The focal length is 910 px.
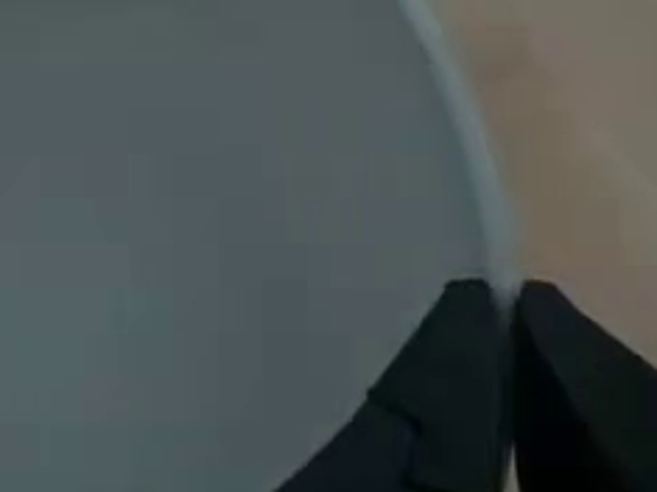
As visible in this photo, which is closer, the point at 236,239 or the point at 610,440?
the point at 610,440

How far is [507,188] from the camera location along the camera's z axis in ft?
0.55

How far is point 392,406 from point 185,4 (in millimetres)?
101

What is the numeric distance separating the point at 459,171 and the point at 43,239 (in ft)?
0.26

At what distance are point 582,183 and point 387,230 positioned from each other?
0.04 meters

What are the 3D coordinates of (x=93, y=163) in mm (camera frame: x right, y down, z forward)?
(-41, -15, 165)

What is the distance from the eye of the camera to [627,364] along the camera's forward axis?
8.0cm

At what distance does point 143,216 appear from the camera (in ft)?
0.54

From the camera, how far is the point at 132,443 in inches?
6.41

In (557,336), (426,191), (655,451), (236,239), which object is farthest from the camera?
(236,239)

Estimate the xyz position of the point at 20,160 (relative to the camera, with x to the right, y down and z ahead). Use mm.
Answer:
(-55, -16, 167)

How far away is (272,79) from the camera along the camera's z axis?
151mm

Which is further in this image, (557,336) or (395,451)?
(557,336)

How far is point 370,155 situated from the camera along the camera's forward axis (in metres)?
0.14

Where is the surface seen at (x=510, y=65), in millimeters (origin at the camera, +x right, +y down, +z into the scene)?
(35, -34, 169)

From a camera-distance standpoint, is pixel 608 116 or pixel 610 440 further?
pixel 608 116

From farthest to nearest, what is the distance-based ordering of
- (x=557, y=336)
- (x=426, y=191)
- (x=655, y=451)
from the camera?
(x=426, y=191) > (x=557, y=336) > (x=655, y=451)

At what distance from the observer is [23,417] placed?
0.17m

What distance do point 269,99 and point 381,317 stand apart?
0.04 metres

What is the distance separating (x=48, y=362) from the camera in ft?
0.55

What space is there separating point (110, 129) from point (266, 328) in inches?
1.78

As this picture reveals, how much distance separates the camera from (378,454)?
0.218 feet

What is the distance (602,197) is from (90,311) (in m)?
0.09
